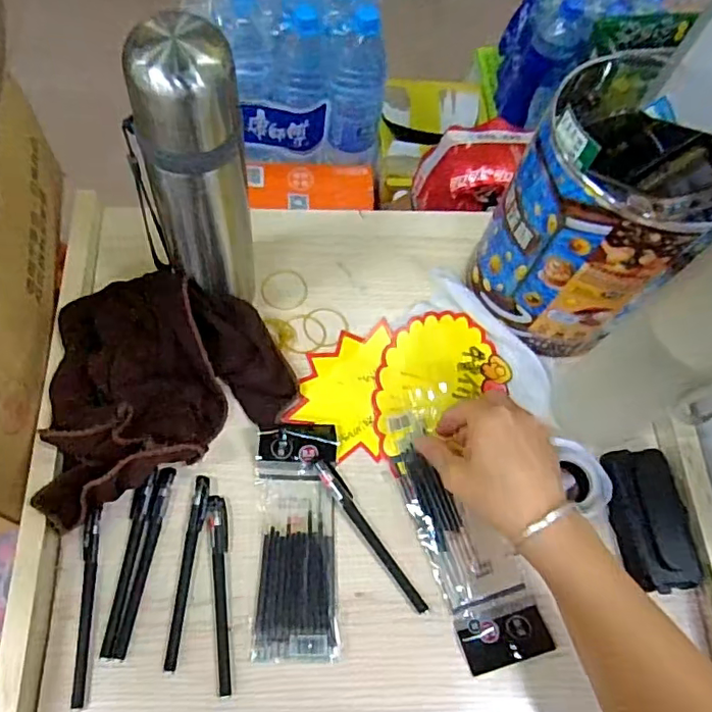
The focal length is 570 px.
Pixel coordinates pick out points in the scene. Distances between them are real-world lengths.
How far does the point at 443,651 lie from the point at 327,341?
263mm

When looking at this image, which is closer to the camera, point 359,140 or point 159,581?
point 159,581

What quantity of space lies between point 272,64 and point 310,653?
0.799m

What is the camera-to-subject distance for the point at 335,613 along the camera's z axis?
0.407 metres

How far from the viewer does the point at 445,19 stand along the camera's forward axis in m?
1.695

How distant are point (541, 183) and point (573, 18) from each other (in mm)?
590

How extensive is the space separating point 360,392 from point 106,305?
0.215 metres

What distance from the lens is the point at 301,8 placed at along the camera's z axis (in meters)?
0.806

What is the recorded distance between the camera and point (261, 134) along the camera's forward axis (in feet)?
3.060

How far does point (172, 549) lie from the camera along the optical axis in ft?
1.342

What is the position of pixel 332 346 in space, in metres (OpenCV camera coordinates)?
(-0.022, -0.007, 0.502)

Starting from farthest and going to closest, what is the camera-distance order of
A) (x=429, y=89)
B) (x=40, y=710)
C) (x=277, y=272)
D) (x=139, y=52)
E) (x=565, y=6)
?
1. (x=429, y=89)
2. (x=565, y=6)
3. (x=277, y=272)
4. (x=40, y=710)
5. (x=139, y=52)

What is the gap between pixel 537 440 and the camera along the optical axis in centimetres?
40.8

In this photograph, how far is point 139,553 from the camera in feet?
1.329

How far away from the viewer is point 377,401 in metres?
0.482

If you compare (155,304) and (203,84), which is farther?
(155,304)

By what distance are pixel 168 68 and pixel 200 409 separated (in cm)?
23.5

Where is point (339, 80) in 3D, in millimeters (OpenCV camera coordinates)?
(-29, -406, 884)

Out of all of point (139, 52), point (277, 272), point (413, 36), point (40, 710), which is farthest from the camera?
point (413, 36)

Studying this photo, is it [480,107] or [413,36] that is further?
[413,36]

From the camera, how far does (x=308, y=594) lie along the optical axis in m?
0.412

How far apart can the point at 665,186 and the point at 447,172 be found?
0.337 metres

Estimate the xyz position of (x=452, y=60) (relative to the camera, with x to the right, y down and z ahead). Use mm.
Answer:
(265, -832, 1733)
